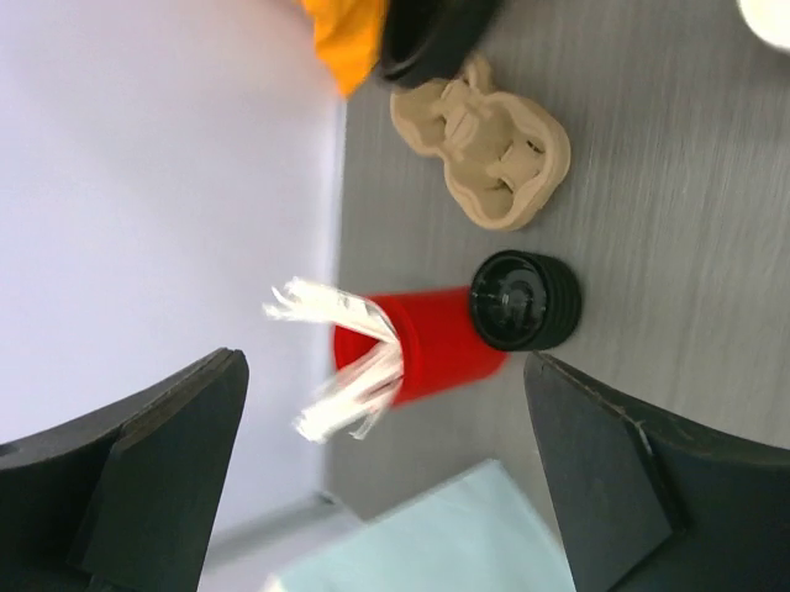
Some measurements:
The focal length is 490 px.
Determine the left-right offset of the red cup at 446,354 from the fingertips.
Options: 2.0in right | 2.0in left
2.0in right
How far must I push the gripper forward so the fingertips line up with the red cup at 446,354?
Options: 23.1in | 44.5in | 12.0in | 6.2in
6.2in
